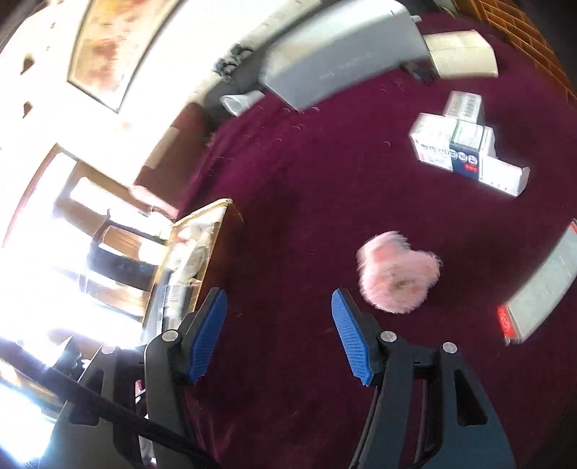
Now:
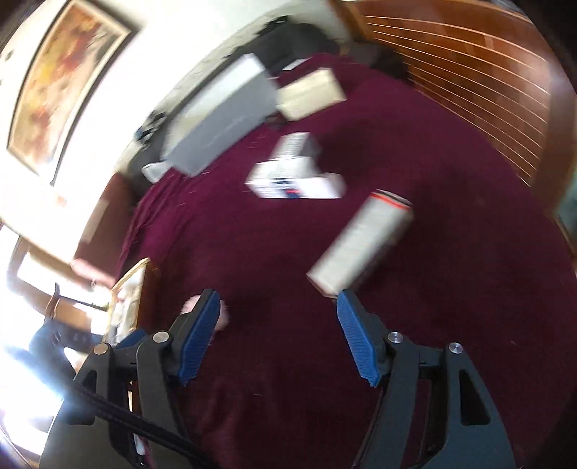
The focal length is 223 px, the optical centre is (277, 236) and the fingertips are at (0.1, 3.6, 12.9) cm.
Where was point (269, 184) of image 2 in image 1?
[443, 146]
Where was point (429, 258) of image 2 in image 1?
out of view
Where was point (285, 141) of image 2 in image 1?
[454, 96]
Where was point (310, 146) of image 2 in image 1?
[482, 115]
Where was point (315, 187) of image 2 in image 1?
[499, 173]
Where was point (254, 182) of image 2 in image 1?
[421, 136]
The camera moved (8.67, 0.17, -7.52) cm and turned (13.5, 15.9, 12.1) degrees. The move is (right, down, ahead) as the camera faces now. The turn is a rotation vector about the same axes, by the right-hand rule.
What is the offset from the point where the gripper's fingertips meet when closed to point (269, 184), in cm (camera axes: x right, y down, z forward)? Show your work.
In image 1: (443, 146)
Lens distortion: too large to triangulate
Depth ≈ 26.5 cm
Right of the camera ≈ -0.9 cm
Down from the camera ≈ -6.4 cm
Offset = (right, down, depth) − fingertips = (-0.9, -6.4, 26.5) − (0.1, 3.6, 12.9) = (-1.0, -10.0, 13.6) cm
Would the fingertips close on that exact spot? no
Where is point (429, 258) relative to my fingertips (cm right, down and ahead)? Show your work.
In image 1: out of view, so can't triangulate
Depth ≈ 14.2 cm
Right of the camera ≈ 11.8 cm
Down from the camera ≈ 1.6 cm
Offset = (right, down, depth) − fingertips = (11.8, 1.6, 14.2) − (0.1, 3.6, 12.9) = (11.7, -2.0, 1.3) cm
Would the fingertips close on that exact spot? no
